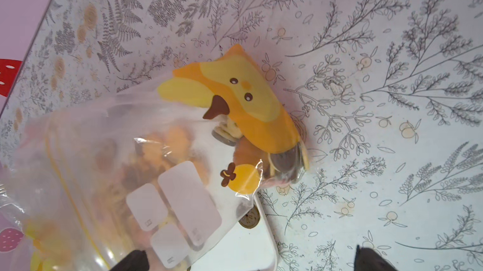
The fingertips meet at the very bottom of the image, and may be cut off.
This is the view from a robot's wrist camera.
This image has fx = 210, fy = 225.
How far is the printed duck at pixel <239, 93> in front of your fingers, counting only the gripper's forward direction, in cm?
12.5 cm

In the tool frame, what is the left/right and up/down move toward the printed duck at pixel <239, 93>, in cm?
1.1 cm left and 3.9 cm up

